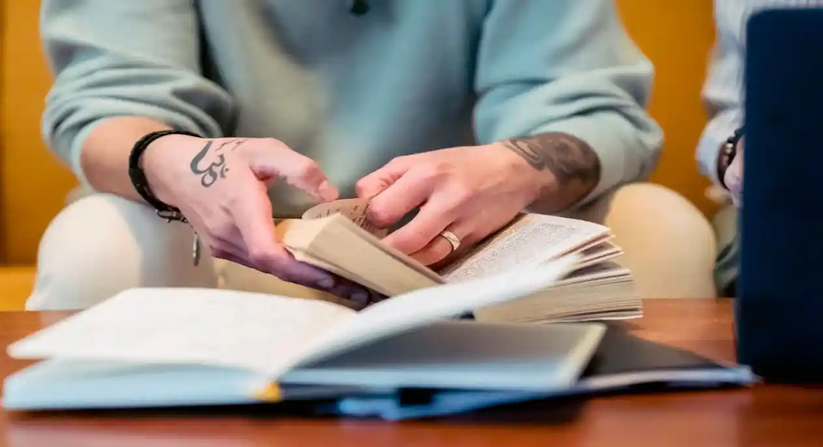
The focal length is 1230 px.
camera to the black beaded bracelet at (143, 180) distance pls
(Unit: cm) A rough figure will do.
=> ~92 cm
Along the viewing direction, how far away is the open book at (494, 255)? (Unit: cm) A rough figure will do.
=> ~83 cm
How far off is the open book at (494, 255) from the black beaded bracelet at (143, 180)? (Unit: cm) A rough figure will do.
=> ~28 cm
Can you see whether the notebook at (597, 377) or the surface at (330, 113) is farther from the camera?
=> the surface at (330, 113)
The surface at (786, 302) and the surface at (77, 133): which one is nearer to the camera?
=> the surface at (786, 302)
